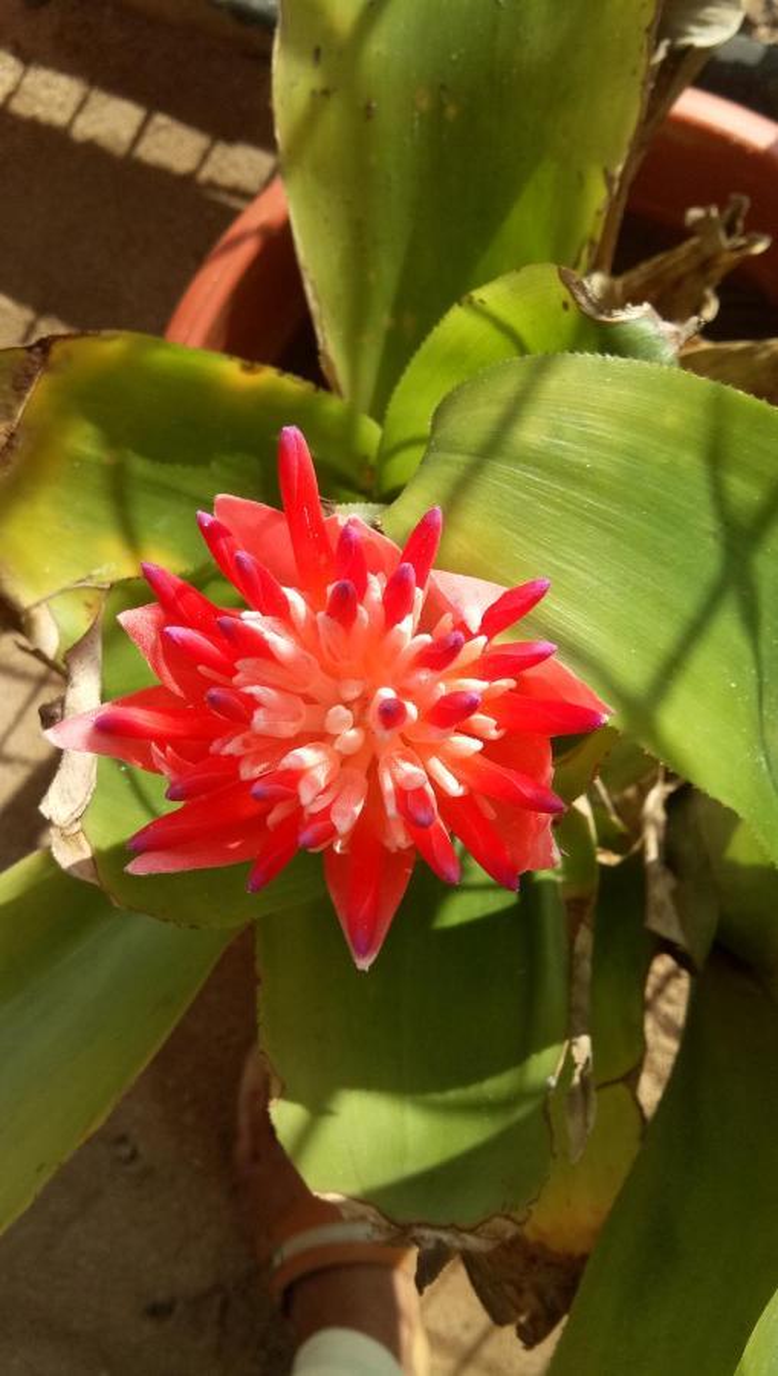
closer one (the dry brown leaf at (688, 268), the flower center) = flower center
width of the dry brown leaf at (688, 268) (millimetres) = 25
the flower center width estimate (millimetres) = 60
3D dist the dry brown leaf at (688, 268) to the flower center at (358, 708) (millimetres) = 252
